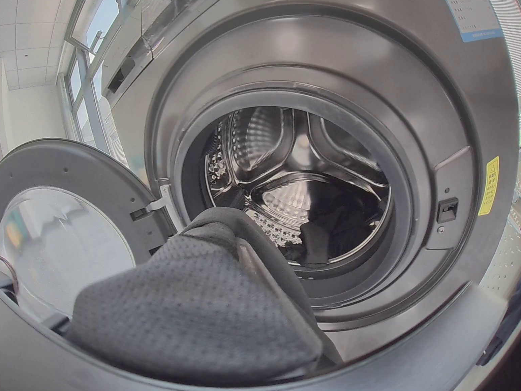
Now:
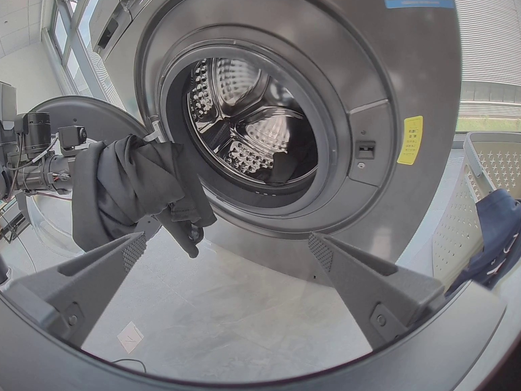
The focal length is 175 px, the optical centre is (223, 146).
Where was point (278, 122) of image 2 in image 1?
[301, 189]
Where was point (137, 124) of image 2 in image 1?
[141, 187]
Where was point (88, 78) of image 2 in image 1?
[95, 130]
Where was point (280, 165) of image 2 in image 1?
[313, 239]
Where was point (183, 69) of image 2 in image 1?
[212, 122]
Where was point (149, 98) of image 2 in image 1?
[159, 156]
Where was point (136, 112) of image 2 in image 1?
[142, 171]
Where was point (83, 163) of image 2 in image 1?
moved
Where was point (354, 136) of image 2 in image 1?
[438, 196]
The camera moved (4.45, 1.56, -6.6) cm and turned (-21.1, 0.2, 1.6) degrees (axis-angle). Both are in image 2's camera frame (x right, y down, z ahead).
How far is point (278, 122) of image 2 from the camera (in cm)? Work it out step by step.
Same point in image 1: (301, 189)
Lens distortion: too large to triangulate
Depth ~ 53.1 cm
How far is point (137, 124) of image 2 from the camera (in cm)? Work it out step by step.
Same point in image 1: (141, 187)
Lens distortion: too large to triangulate
Depth ~ 35.8 cm
